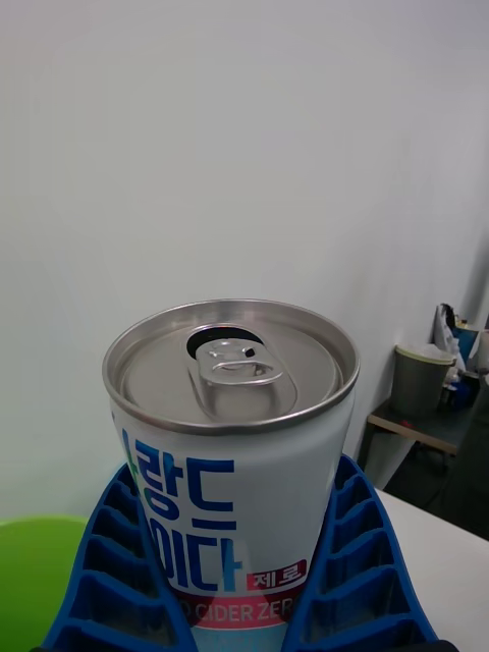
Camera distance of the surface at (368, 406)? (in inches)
54.2 in

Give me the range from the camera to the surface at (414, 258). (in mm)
1336 mm

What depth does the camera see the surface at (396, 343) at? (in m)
1.461 m

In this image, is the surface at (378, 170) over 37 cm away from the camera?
yes

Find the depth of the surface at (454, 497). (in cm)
99.1 cm

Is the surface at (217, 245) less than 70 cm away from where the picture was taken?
yes

